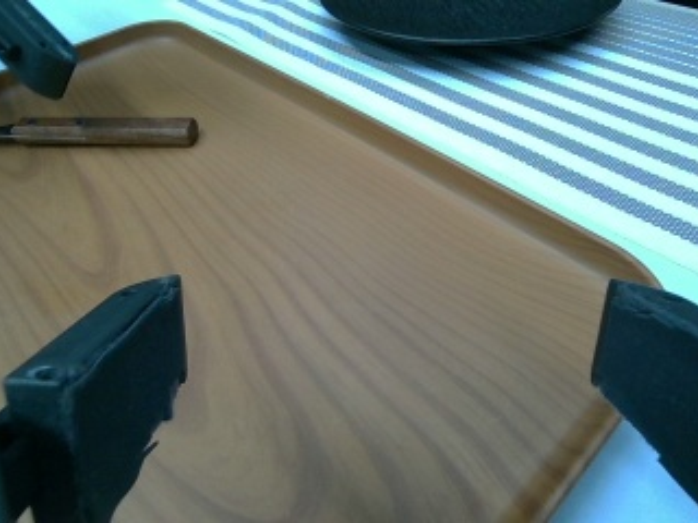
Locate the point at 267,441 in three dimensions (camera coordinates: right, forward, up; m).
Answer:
(-0.025, 0.143, -0.055)

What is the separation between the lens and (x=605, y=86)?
276 millimetres

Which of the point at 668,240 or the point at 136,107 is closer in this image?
the point at 668,240

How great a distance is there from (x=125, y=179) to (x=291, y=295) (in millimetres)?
118

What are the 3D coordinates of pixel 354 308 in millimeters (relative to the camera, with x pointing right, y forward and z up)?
(2, 174, -17)

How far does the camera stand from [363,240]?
0.646 feet

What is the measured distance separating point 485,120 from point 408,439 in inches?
7.18

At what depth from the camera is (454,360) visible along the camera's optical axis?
158mm

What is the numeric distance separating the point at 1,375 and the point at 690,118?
0.335 m

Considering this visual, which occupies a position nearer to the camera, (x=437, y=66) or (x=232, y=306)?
(x=232, y=306)

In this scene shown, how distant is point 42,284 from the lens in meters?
0.191

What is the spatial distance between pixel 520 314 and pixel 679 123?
164 mm

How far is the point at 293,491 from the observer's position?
0.133 meters

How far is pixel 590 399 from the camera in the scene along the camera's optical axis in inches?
5.76

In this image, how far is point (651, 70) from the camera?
0.935 ft

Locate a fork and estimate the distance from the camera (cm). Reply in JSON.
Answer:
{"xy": [44, 131], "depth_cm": 25.4}

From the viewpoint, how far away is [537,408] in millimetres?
145

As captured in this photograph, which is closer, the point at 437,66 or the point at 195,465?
the point at 195,465
